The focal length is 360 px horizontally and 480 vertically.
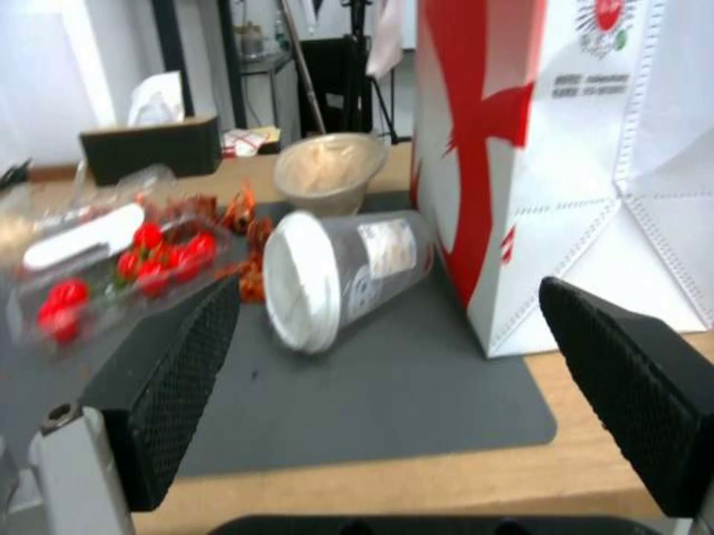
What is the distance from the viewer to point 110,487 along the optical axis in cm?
6.1

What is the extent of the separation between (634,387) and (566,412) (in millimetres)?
212

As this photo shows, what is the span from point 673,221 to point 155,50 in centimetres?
108.8

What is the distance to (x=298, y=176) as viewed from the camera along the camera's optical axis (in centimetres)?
52.1

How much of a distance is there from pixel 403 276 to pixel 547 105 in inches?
6.40

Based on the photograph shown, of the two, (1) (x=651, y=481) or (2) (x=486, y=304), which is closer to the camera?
(1) (x=651, y=481)

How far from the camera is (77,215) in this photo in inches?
18.37

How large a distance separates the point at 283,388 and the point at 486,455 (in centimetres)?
15.6

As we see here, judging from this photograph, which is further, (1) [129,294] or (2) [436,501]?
(1) [129,294]

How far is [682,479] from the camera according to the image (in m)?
0.069

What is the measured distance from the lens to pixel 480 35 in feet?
0.846

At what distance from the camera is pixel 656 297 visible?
307mm

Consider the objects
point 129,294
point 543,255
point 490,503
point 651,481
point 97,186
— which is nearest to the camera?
point 651,481

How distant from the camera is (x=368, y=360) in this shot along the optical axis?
1.019 ft

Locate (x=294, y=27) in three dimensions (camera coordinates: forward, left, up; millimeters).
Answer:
(2334, 408, 1194)

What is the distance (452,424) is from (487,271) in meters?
0.095

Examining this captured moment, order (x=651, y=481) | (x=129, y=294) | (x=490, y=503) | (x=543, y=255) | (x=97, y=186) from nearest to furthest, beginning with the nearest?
(x=651, y=481), (x=490, y=503), (x=543, y=255), (x=129, y=294), (x=97, y=186)

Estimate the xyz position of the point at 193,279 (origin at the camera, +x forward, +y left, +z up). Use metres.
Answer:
(0.416, 0.188, -0.006)

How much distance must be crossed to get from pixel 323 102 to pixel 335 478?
2.540m

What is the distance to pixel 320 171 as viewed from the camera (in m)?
0.559

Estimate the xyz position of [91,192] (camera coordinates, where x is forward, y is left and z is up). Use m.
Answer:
(0.684, 0.505, 0.114)

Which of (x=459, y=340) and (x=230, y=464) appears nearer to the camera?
(x=230, y=464)

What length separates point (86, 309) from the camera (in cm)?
34.3
